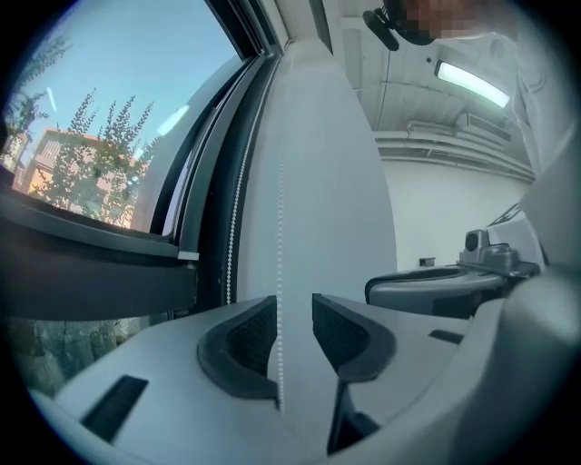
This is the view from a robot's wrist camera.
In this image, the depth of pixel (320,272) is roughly 17.1 cm.
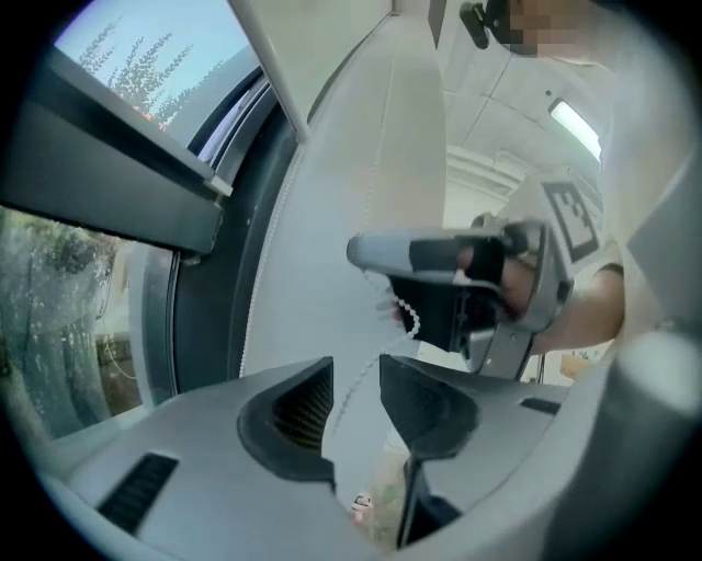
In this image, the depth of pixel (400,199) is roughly 19.3 cm.
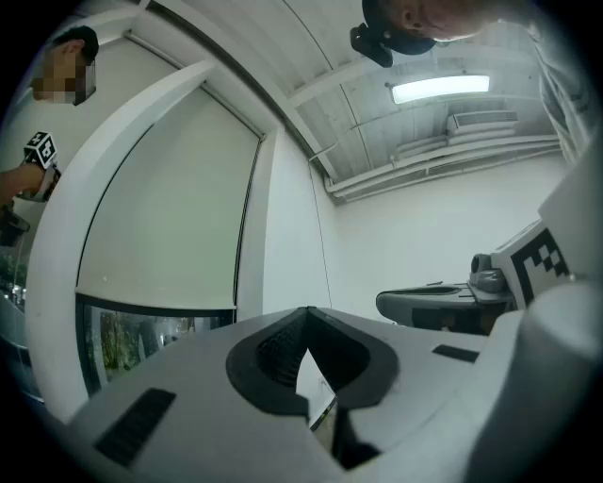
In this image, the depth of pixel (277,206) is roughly 87.3 cm.
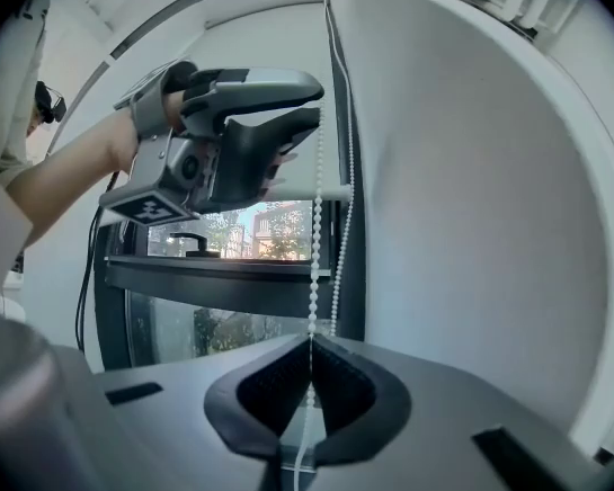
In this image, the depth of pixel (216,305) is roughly 29.8 cm.
